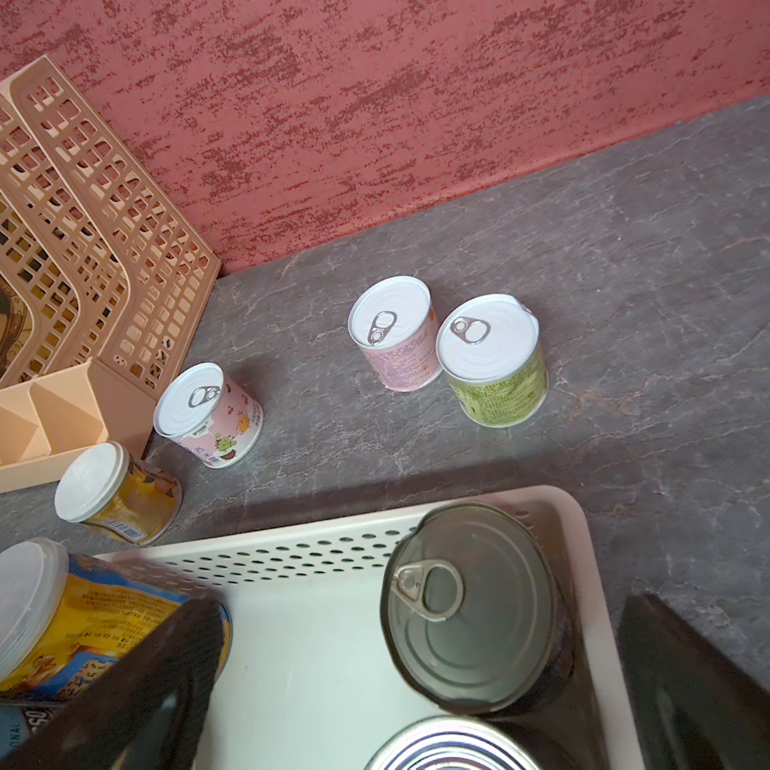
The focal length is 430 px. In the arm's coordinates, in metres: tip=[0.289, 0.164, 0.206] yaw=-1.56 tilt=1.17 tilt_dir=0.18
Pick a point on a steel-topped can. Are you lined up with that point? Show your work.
Steel-topped can: at (491, 359)
Going straight down, the gripper lands at: (506, 676)
Offset right in the picture ~ 0.003 m
Offset up in the picture ~ 0.180 m
Picture right, in the arm's axes = (cos(yaw), sin(yaw)) = (cos(-1.56), sin(-1.56)) = (0.011, -1.000)
Picture up, in the arm's axes = (-sin(yaw), cos(yaw)) = (1.000, 0.011)
Move = offset right * picture right + offset up * picture up = 0.003 * (0.011, -1.000) + 0.180 * (1.000, 0.011) = (0.180, -0.001) m
Target = tip + move = (0.289, 0.164) + (0.180, -0.001) = (0.469, 0.163) m
Length of the move = sqrt(0.180**2 + (-0.001)**2) = 0.180 m
Lined up (within 0.02 m)? 0.180 >= 0.02, so no
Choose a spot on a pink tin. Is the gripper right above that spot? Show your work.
Pink tin: at (393, 322)
Going straight down, the gripper lands at: (506, 676)
Offset right in the picture ~ -0.073 m
Offset up in the picture ~ 0.239 m
Picture right, in the arm's axes = (cos(yaw), sin(yaw)) = (cos(-1.56), sin(-1.56)) = (0.011, -1.000)
Picture up, in the arm's axes = (-sin(yaw), cos(yaw)) = (1.000, 0.011)
Move = offset right * picture right + offset up * picture up = -0.073 * (0.011, -1.000) + 0.239 * (1.000, 0.011) = (0.238, 0.076) m
Target = tip + move = (0.289, 0.164) + (0.238, 0.076) = (0.527, 0.240) m
Length of the move = sqrt(0.238**2 + 0.076**2) = 0.250 m
Lined up (within 0.02 m)? 0.250 >= 0.02, so no
